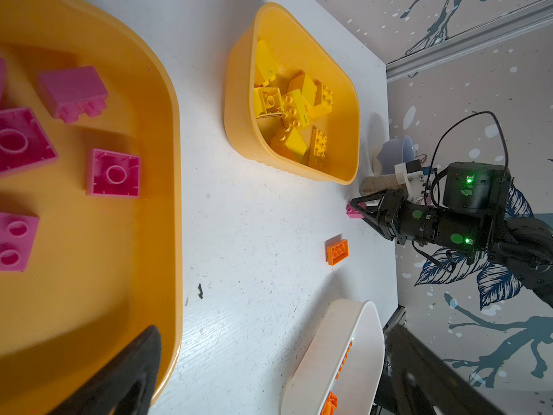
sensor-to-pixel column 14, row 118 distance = 141 millimetres
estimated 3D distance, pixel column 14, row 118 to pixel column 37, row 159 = 26 millimetres
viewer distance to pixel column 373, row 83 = 626 millimetres
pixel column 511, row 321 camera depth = 618 millimetres
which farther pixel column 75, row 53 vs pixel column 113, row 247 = pixel column 113, row 247
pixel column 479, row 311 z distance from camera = 660 millimetres
